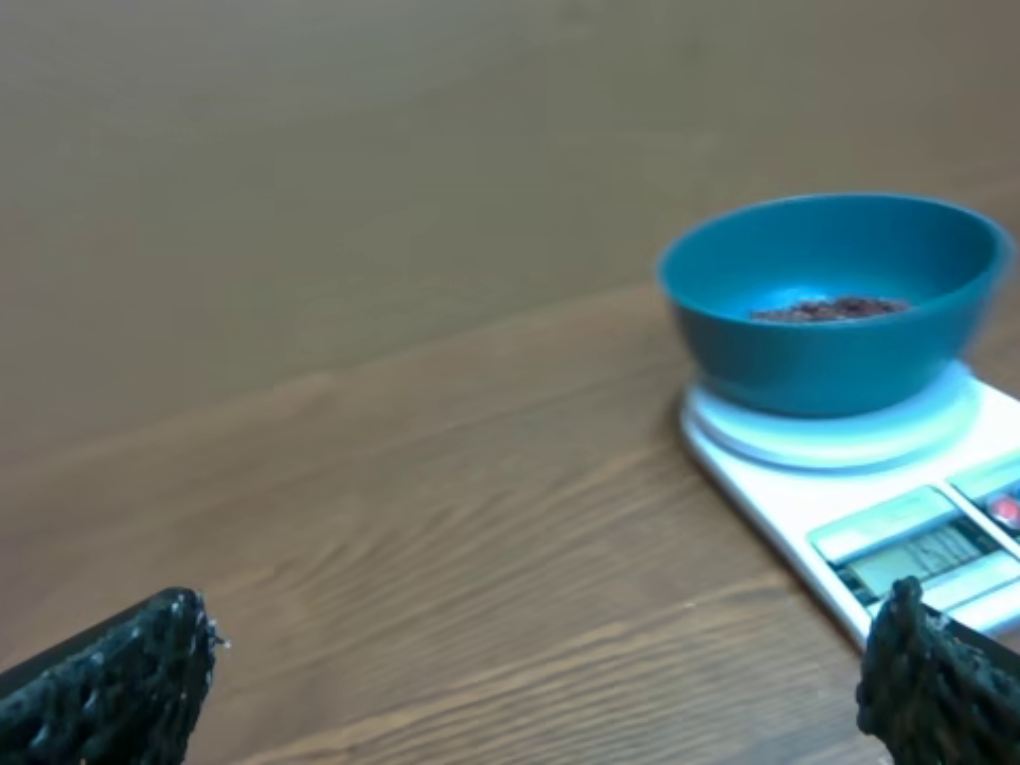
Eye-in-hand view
- Do you see a bowl anywhere? Answer in JSON.
- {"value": true}
